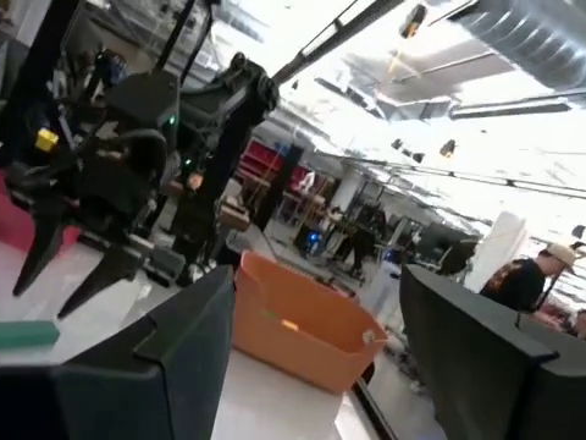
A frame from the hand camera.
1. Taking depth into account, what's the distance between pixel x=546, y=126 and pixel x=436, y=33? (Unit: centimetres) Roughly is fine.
About 150 centimetres apart.
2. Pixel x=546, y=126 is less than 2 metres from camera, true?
No.
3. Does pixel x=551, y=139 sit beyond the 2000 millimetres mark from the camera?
Yes.
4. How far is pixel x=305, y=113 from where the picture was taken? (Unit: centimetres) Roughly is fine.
Roughly 474 centimetres from the viewpoint.
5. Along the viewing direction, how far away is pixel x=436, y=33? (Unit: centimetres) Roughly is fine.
Roughly 363 centimetres from the viewpoint.
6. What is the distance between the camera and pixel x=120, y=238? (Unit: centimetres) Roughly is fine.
Estimated at 36 centimetres.
